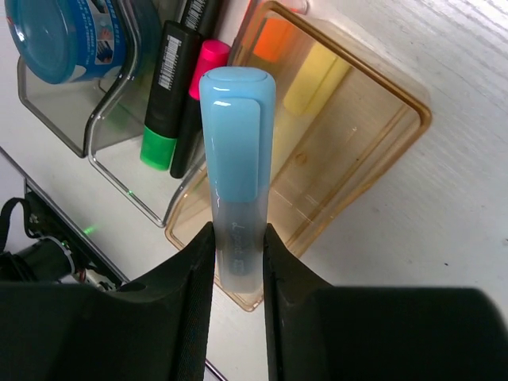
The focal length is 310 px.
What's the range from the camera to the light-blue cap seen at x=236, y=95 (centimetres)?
Estimated at 9.2 cm.
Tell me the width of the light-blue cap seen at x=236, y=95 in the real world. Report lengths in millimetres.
The light-blue cap seen at x=236, y=95: about 22 mm.
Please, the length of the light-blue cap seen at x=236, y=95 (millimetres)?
I'd say 47 mm.
